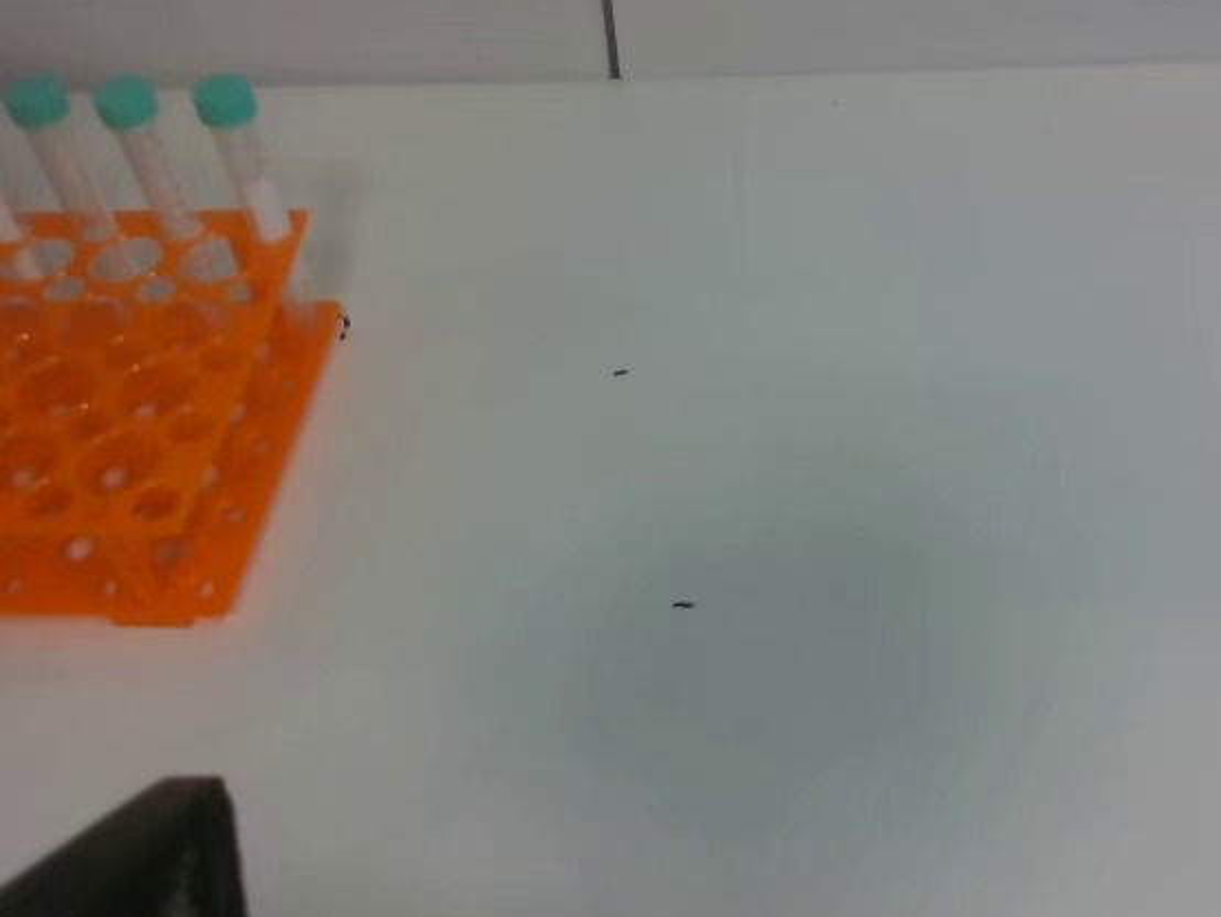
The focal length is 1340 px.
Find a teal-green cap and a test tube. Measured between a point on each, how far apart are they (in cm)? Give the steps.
Teal-green cap: pixel (223, 98), depth ≈ 50.3 cm
Test tube: pixel (36, 102), depth ≈ 50.5 cm
Offset in the image plane ≈ 7.0 cm
Depth offset = 50.5 − 50.3 = 0.2 cm
Total distance = √(offset in the image plane² + depth offset²) = √(7.0² + 0.2²) = 7.0 cm
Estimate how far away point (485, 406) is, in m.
0.542
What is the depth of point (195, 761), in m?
0.436
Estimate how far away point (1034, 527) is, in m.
0.489
